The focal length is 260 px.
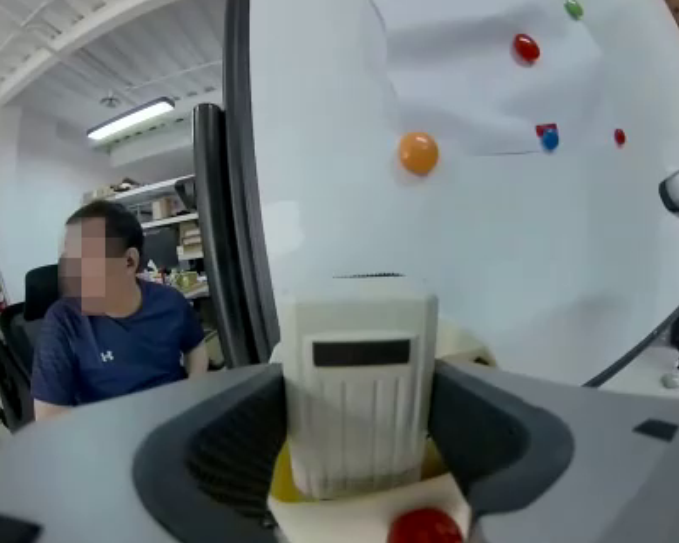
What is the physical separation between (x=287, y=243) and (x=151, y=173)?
14.547 feet

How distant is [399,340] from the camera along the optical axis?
9.5 cm

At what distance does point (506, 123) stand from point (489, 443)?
9.01 inches

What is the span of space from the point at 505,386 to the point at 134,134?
16.127 feet

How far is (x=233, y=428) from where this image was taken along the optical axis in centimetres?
7.8

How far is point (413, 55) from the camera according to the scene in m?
0.16

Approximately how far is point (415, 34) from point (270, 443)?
282 millimetres

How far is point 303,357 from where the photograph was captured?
99mm

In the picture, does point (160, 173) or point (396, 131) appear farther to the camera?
point (160, 173)

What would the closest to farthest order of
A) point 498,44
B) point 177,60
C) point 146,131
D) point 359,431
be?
point 359,431, point 498,44, point 177,60, point 146,131

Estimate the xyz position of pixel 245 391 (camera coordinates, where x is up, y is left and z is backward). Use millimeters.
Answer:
(-44, 34, -88)

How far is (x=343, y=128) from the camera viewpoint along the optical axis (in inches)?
7.77

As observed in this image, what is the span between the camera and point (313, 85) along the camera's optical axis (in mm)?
189

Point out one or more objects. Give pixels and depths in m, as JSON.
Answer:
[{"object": "white ribbed eraser", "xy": [362, 387], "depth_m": 0.099}]

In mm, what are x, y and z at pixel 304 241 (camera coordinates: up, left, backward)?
(26, 31, -228)

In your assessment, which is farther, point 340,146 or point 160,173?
point 160,173

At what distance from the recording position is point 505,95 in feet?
0.54

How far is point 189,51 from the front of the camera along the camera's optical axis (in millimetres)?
2154
